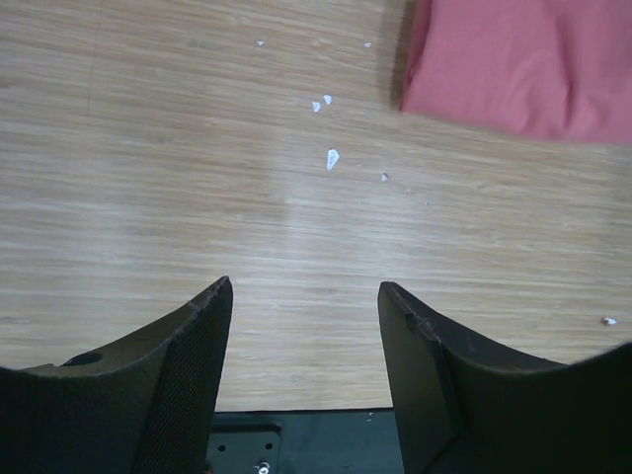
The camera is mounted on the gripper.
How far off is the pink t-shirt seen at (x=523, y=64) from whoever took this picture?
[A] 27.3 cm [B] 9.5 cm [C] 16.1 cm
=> A
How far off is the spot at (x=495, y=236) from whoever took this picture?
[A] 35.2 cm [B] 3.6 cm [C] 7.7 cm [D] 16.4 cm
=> A
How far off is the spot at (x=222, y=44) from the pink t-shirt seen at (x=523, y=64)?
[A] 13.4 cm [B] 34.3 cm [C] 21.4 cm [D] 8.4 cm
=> C
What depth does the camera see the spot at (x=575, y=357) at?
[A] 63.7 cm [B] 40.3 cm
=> B
